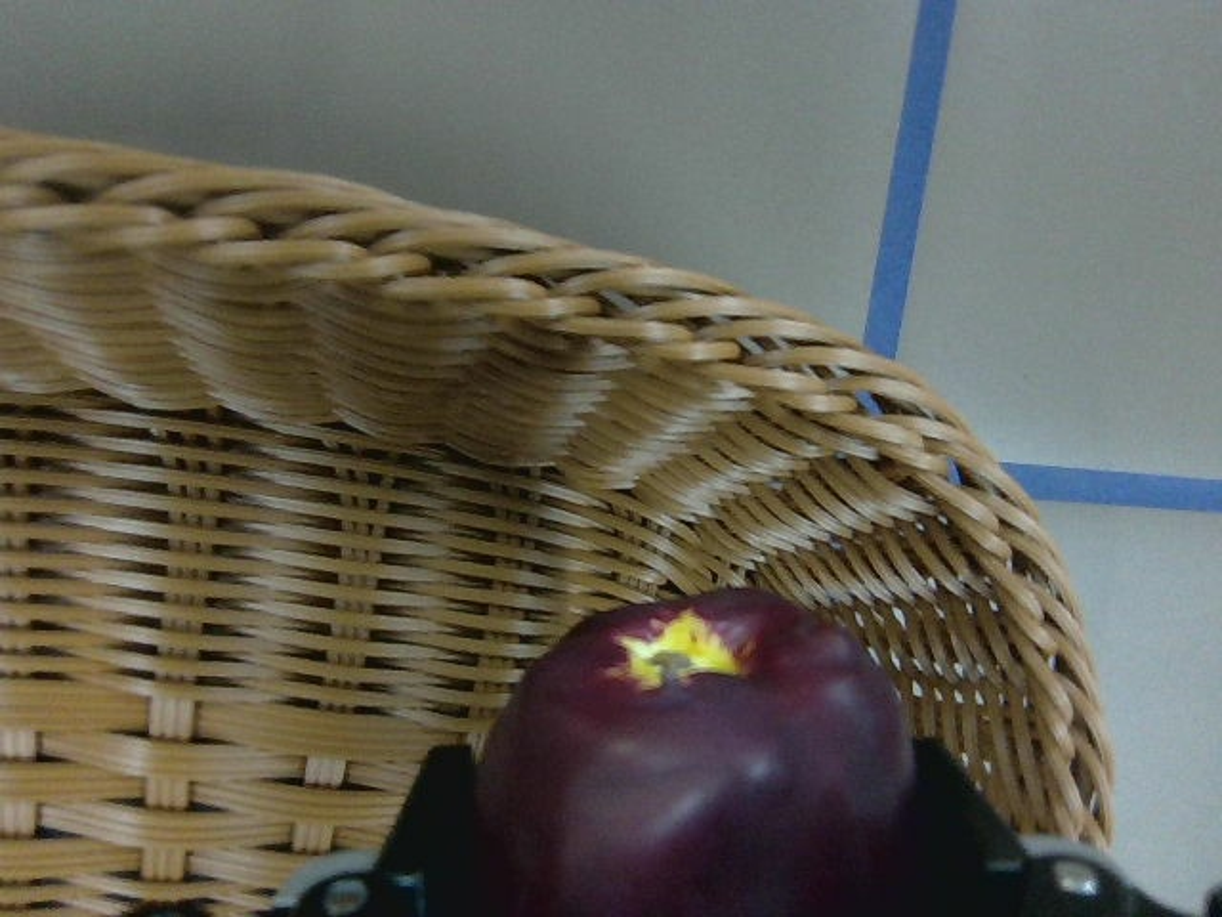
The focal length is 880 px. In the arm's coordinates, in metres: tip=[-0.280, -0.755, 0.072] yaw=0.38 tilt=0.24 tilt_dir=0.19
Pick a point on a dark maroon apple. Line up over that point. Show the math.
Dark maroon apple: at (701, 755)
Spot straight below the gripper: (605, 663)
Gap right in the picture: about -0.009 m (measured parallel to the ground, though from here the point appears right of the landing spot)
Gap up in the picture: about 0.024 m (measured parallel to the ground, though from here the point appears below the landing spot)
Picture right, in the arm's axes = (cos(yaw), sin(yaw)) = (cos(0.38), sin(0.38)) = (0.929, 0.371)
Picture up, in the arm's axes = (-sin(yaw), cos(yaw)) = (-0.371, 0.929)
Move = gap right * picture right + gap up * picture up = -0.009 * (0.929, 0.371) + 0.024 * (-0.371, 0.929) = (-0.017, 0.019) m
Target = tip + move = (-0.280, -0.755) + (-0.017, 0.019) = (-0.297, -0.736) m
Length of the move = sqrt((-0.017)^2 + 0.019^2) = 0.025 m
Lined up already (within 0.02 m)? 0.025 >= 0.02, so no
